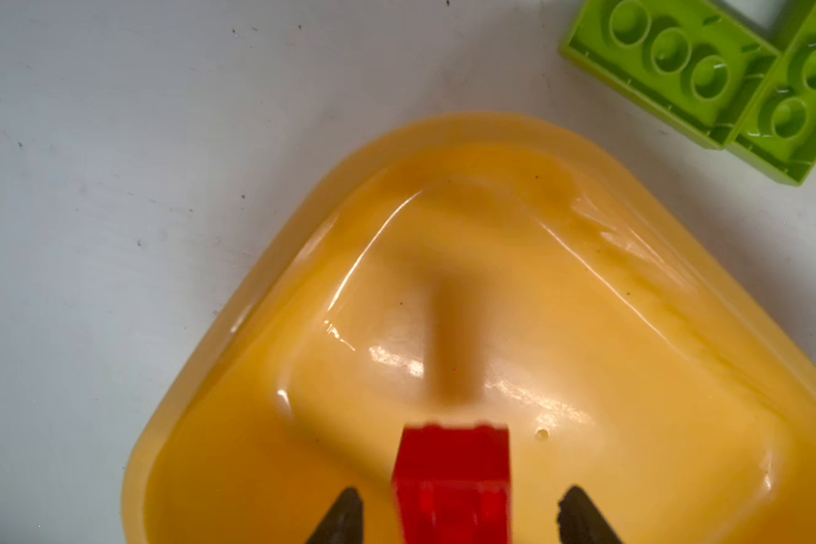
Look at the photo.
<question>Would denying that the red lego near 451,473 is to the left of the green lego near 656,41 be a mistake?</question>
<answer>yes</answer>
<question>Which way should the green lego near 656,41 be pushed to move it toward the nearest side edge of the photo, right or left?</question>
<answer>right</answer>
